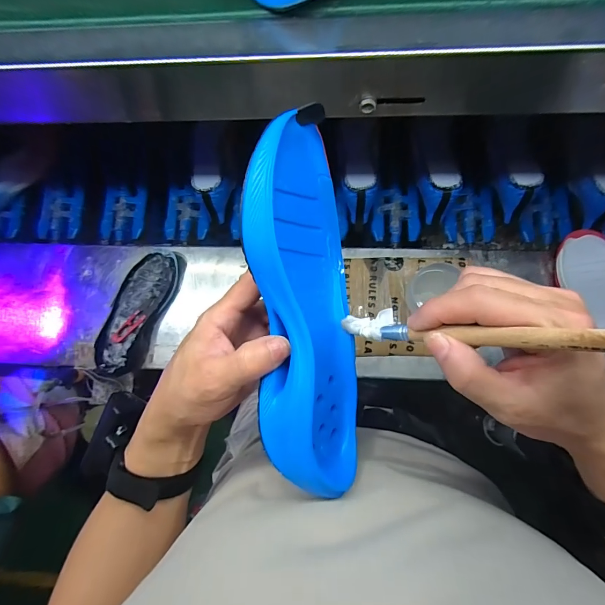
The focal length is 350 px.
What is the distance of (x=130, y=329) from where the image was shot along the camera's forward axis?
25.63 inches

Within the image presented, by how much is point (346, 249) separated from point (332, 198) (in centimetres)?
40.0

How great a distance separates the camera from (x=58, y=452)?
0.808m

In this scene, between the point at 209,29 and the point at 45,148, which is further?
the point at 45,148

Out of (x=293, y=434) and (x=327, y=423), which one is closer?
(x=293, y=434)

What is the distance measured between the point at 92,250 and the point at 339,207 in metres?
0.508

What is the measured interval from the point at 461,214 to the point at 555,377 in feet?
1.958

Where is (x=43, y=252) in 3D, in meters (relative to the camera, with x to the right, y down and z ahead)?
(-0.526, -0.102, 0.714)

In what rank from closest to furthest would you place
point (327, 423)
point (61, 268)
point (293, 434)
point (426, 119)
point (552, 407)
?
point (552, 407) < point (293, 434) < point (327, 423) < point (426, 119) < point (61, 268)

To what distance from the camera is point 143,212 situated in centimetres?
75.4

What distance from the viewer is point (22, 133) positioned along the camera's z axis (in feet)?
2.343

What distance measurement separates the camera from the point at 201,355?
0.250 metres

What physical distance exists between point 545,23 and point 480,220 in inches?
17.64

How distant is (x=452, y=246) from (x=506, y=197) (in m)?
0.151

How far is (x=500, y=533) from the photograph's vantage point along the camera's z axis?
0.241m

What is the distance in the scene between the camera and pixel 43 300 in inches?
27.79

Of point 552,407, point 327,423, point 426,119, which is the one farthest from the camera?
point 426,119

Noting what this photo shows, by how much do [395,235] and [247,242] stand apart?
0.533 metres

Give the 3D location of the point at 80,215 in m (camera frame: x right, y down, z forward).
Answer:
(-0.485, -0.190, 0.768)

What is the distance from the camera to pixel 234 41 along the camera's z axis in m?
0.299

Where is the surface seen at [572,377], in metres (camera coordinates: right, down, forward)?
(0.135, 0.038, 0.177)

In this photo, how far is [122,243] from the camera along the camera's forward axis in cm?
74.6
